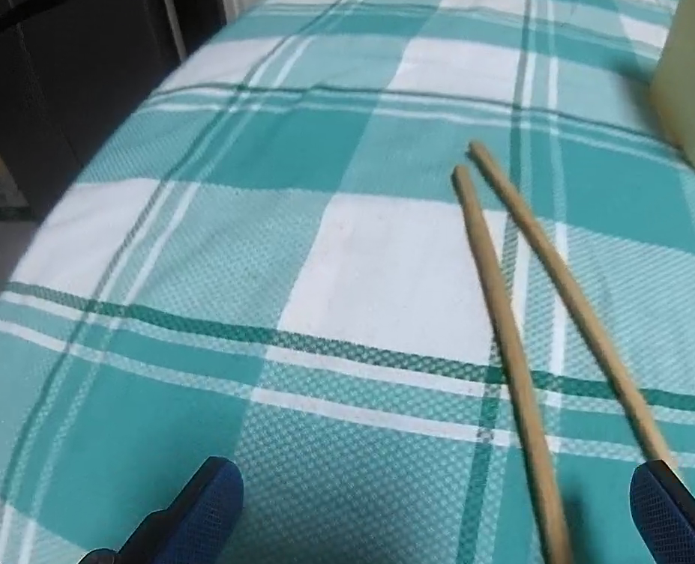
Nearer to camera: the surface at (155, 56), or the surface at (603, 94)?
the surface at (603, 94)
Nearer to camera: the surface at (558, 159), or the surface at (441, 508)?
the surface at (441, 508)
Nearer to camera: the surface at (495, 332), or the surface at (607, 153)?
the surface at (495, 332)
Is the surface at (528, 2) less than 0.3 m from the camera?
no
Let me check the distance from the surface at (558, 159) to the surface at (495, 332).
0.114 m
